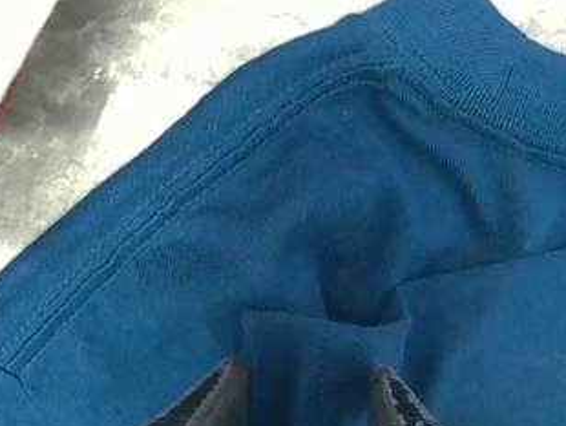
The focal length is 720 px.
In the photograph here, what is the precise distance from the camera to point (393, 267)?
0.560ft

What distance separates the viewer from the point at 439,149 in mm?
172

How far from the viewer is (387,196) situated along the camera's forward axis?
0.169 metres

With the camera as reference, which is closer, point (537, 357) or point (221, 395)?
point (221, 395)

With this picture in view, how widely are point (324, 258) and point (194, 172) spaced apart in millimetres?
36

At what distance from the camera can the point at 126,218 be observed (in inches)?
6.59

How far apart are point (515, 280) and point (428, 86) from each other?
52 mm

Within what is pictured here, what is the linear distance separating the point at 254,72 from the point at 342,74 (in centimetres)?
2.0

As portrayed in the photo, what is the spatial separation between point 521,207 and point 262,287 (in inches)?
2.66

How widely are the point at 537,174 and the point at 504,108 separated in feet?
0.061

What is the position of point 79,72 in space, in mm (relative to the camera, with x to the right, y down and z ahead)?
(-46, -32, 172)

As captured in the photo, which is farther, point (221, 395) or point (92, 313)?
point (92, 313)

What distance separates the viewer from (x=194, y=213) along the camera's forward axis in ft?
0.548

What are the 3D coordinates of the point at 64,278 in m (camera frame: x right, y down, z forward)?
(-0.050, 0.015, 0.168)

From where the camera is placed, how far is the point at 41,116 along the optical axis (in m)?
0.172

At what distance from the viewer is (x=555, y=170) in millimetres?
176

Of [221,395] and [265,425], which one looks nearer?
[221,395]

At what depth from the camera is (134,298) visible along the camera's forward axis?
169 millimetres

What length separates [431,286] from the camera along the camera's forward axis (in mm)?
171

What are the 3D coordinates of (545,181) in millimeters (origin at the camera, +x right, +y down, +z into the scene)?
(66, -8, 176)
